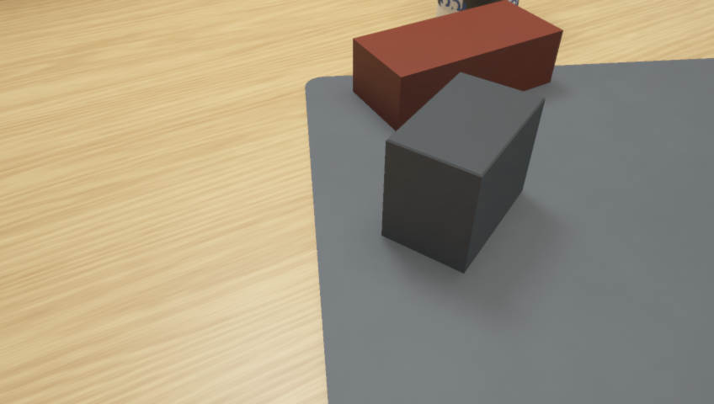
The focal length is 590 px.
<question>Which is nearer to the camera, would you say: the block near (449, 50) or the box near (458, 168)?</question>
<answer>the box</answer>
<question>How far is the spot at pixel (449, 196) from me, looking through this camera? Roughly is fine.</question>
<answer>10 inches</answer>
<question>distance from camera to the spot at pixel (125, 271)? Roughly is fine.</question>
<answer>12 inches</answer>
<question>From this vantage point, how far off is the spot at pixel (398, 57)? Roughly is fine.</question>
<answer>15 inches</answer>
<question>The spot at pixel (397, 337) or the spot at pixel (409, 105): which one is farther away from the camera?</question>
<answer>the spot at pixel (409, 105)</answer>
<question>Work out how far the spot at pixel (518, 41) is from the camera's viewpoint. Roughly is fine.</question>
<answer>15 inches</answer>
